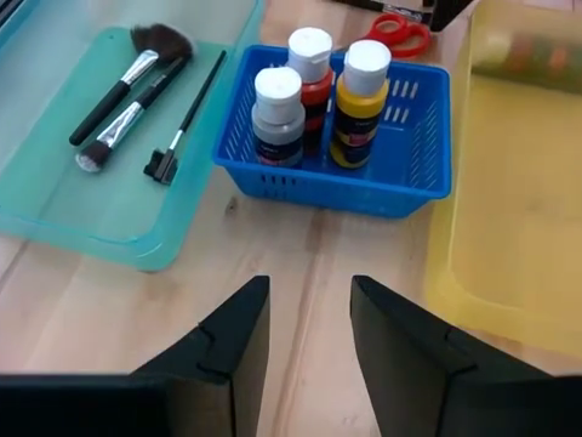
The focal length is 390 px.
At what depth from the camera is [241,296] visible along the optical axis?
8.9 cm

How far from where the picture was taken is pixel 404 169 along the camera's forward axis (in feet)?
1.04

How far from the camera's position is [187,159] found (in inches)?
10.09

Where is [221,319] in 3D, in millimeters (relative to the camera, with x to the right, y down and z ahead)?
(-14, 20, 76)

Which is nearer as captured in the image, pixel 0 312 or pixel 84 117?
pixel 0 312

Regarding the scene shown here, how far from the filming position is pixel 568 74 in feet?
1.15

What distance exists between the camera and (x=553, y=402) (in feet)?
0.13

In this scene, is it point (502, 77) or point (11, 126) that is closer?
point (11, 126)

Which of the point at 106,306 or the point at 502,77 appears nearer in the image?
the point at 106,306

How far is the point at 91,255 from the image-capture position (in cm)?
27.8

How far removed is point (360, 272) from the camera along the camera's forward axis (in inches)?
10.97

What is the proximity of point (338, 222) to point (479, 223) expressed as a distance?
0.347 ft

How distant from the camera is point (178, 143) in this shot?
1.069 ft

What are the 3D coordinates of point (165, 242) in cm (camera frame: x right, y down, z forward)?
(-8.0, 1.5, 24.7)

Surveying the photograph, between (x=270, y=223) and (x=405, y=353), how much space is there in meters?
0.23

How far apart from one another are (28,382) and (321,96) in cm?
25.2

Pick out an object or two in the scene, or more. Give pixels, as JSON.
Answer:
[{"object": "blue basket", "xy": [417, 182]}]

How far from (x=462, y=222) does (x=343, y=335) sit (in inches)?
4.97
